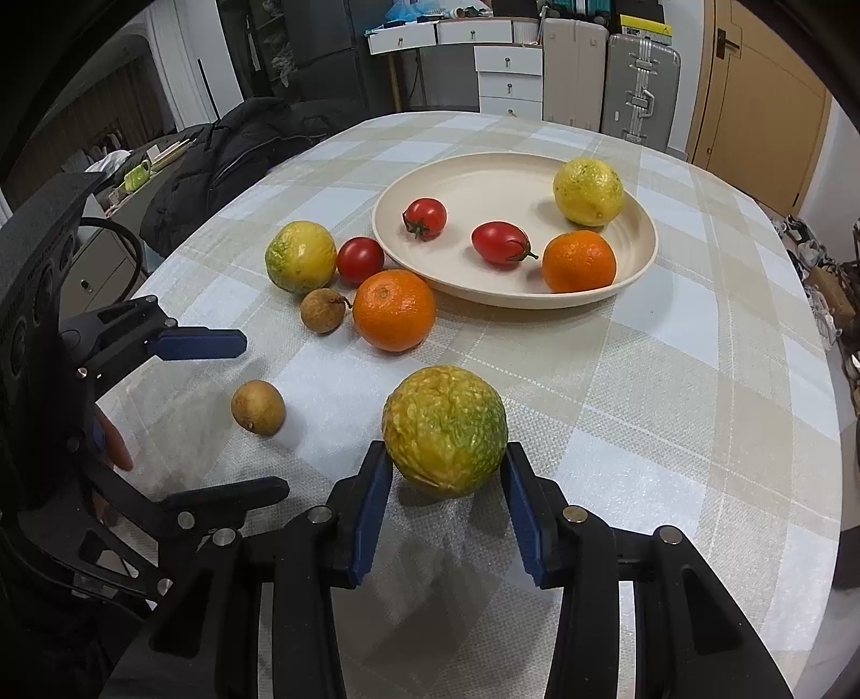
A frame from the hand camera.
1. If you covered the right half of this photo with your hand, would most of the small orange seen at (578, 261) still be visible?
No
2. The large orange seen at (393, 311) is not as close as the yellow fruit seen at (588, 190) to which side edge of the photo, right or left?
Right
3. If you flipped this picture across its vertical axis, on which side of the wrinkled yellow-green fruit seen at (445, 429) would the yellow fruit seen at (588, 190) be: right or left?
Left
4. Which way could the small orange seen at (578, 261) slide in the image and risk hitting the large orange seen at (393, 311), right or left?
Left
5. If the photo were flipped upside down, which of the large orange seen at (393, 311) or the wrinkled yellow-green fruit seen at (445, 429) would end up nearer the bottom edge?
The large orange
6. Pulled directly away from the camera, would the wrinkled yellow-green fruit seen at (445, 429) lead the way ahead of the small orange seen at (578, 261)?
No
